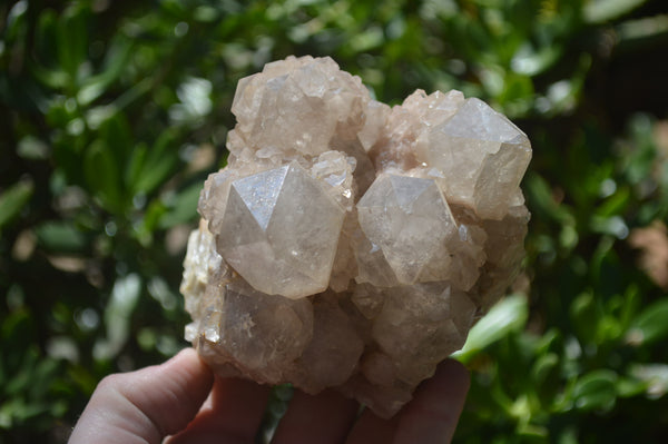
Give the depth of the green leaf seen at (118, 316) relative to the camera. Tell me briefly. 55.1 cm, roughly.
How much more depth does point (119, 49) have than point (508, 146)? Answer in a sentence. It's 15.3 cm farther away.
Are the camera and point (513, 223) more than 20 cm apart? Yes
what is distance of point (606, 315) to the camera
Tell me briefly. Maybe 56.4 cm.
